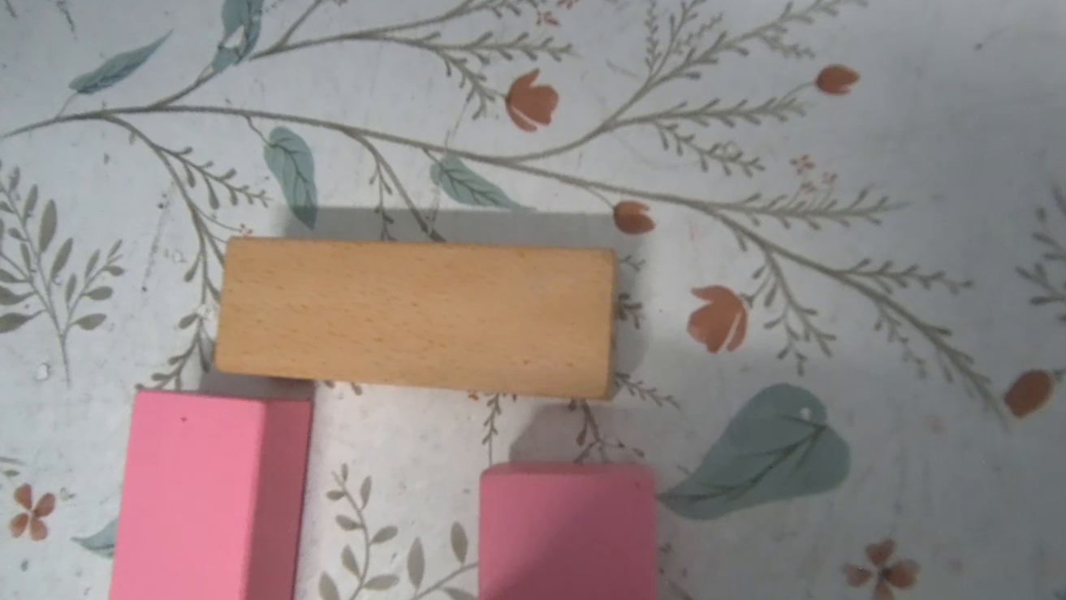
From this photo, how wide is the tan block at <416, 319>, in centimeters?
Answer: 2.4 centimeters
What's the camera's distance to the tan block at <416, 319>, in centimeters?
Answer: 9.7 centimeters
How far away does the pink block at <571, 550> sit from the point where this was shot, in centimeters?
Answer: 8.2 centimeters
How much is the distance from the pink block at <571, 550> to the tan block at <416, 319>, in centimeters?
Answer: 4.6 centimeters
